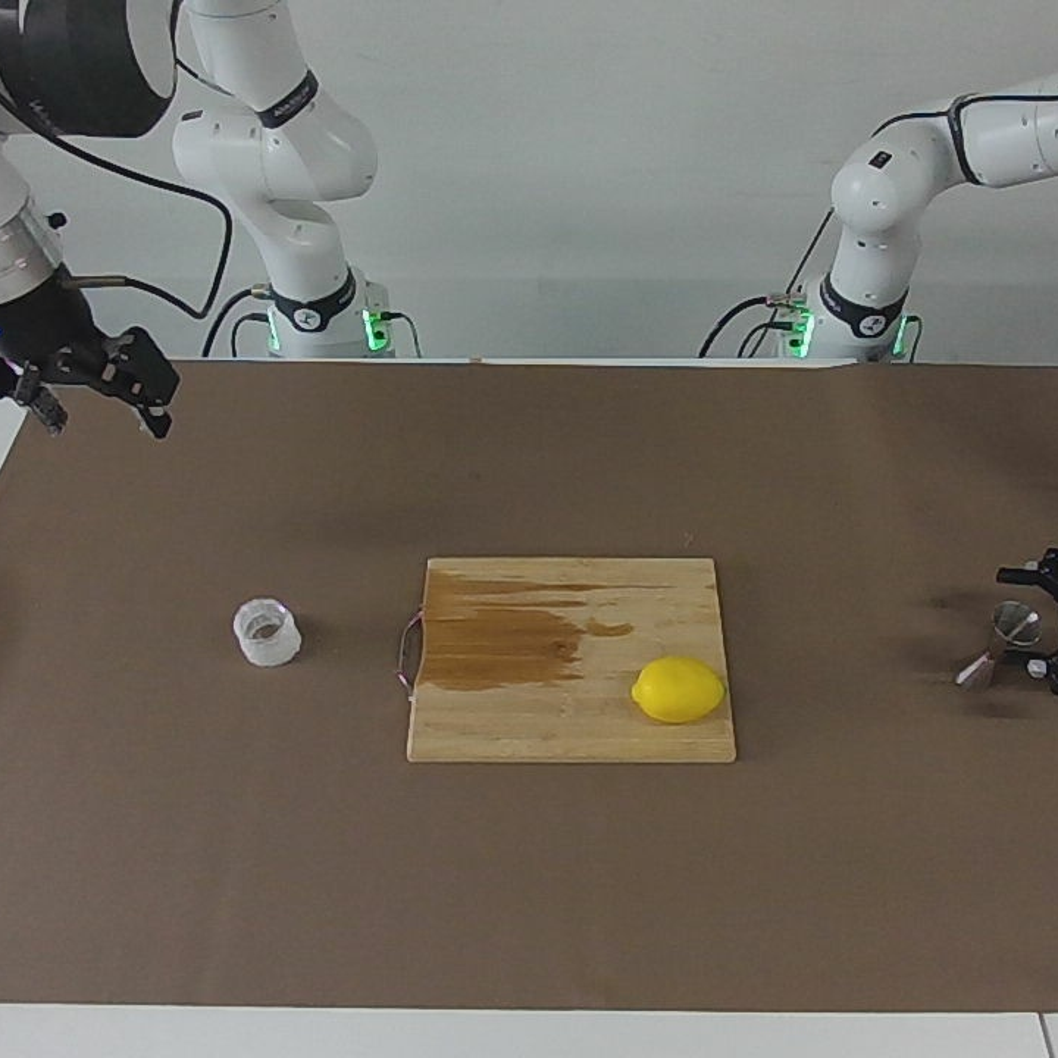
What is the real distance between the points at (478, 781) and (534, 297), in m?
1.291
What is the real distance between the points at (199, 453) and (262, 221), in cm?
31.3
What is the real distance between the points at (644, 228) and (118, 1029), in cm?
156.0
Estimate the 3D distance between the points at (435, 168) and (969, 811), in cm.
140.8
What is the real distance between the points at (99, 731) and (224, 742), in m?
0.131
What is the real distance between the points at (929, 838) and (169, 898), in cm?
71.6
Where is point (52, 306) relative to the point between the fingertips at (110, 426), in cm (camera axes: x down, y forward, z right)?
-6.7, -13.5, 2.9
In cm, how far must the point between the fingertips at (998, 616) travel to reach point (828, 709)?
19.4
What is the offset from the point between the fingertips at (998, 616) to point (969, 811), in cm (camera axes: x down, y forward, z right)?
18.9, -2.3, -3.9
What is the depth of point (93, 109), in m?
0.552
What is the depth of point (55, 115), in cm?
56.1
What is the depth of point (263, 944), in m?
0.807
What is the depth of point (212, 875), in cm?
84.1
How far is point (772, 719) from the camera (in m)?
0.943
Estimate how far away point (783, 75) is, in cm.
155.9
